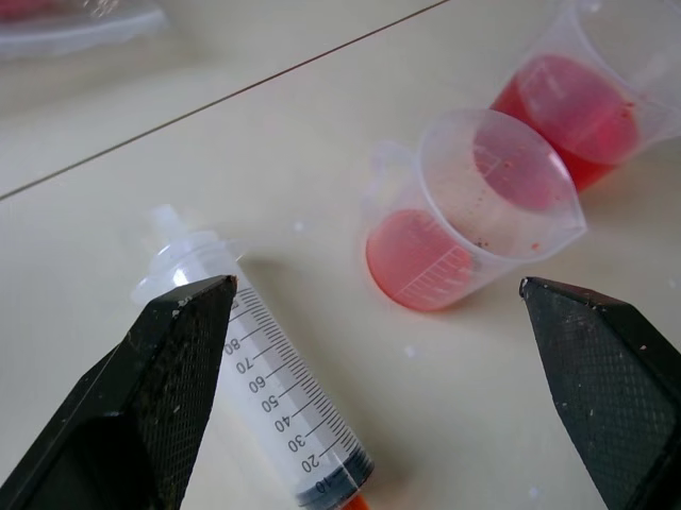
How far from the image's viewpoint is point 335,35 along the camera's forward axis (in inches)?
12.52

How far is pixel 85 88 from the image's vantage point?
0.817 feet

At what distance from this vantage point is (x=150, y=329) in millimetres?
68

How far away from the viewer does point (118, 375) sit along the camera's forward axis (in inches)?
2.37

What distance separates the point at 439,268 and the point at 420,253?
0.44 inches

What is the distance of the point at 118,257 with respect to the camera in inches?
8.42

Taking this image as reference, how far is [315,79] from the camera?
29.5cm

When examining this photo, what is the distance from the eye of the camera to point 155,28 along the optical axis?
0.266m

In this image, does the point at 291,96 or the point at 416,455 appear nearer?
the point at 416,455

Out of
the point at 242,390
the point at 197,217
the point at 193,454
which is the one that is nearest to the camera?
the point at 193,454

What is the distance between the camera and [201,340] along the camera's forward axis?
0.081 metres

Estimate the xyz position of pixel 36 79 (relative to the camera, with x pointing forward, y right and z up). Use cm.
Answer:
(24.3, -17.7, 10.6)

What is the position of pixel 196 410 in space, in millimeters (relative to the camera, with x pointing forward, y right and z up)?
(77, -26, -28)

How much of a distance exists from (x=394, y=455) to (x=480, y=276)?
97mm

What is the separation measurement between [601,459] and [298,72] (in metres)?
0.287

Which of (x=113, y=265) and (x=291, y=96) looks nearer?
(x=113, y=265)

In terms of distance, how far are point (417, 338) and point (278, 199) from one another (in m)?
0.114

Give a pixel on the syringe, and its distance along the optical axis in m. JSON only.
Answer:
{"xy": [279, 394], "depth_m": 0.176}
